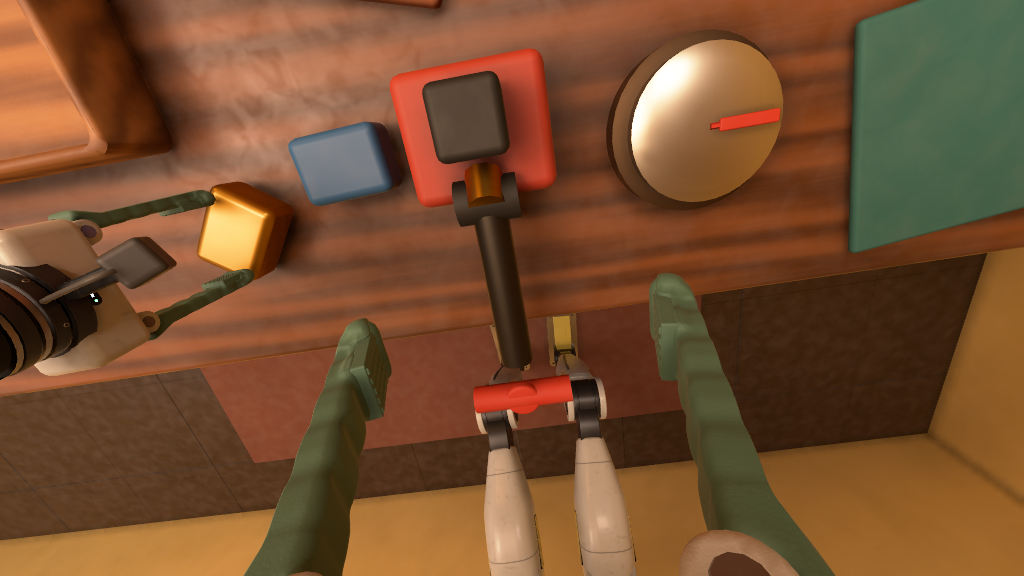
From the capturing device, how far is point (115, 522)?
177.6cm

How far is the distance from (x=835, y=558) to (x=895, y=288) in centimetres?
92.9

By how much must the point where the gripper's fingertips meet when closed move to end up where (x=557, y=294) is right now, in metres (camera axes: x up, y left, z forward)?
(0.010, -0.059, 0.305)

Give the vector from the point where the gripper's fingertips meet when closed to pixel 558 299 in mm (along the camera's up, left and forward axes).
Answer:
(3, -60, 308)

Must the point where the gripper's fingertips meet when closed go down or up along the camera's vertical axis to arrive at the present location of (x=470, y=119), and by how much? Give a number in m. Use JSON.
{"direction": "up", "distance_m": 0.146}

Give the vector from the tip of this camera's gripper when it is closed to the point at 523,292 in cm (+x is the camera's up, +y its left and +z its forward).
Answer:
(1.2, -1.4, 30.4)

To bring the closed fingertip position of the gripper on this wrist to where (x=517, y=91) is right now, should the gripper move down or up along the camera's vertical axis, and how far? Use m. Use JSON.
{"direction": "up", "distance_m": 0.190}

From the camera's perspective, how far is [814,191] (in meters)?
0.43

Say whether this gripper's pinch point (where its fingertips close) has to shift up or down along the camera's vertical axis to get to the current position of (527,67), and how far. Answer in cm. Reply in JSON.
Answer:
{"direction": "up", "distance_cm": 20.7}

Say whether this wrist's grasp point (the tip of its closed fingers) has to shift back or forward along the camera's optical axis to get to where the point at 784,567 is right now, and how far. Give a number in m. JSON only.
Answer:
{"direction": "back", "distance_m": 0.119}

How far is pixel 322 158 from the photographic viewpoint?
14.63 inches

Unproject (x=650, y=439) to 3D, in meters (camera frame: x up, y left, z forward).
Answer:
(-0.643, -0.587, 1.557)

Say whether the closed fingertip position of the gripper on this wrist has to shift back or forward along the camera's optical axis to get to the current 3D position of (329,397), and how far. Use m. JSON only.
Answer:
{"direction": "back", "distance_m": 0.050}

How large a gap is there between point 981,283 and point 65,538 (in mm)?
4008

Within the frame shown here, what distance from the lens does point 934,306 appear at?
131.5cm

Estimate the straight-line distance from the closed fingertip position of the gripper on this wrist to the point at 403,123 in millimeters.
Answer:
250

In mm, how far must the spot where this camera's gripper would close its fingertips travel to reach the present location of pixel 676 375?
73

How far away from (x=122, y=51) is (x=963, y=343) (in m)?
2.32

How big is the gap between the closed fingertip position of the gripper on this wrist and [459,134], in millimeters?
179

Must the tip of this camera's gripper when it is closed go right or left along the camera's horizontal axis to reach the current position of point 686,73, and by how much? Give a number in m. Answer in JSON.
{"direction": "right", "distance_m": 0.158}
